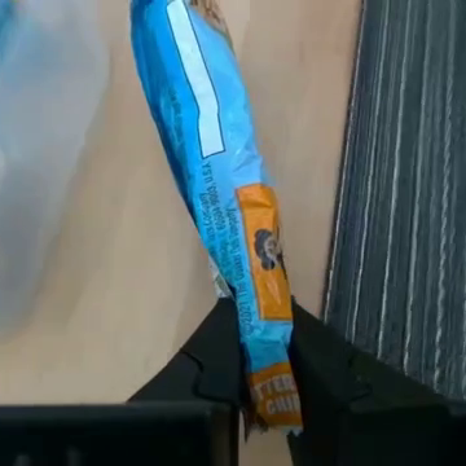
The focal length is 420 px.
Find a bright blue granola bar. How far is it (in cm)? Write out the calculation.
Location: (215, 170)
Edge pixels: (193, 221), (275, 196)
Size in the image = sqrt((275 - 193)^2 + (221 - 196)^2) = 86 px
Real size: about 1.9 cm
Depth = focal length * real size / size in the image = 420 * 1.9 / 86 = 9.3 cm
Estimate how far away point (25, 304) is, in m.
0.131
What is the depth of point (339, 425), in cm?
6.0
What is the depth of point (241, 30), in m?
0.152
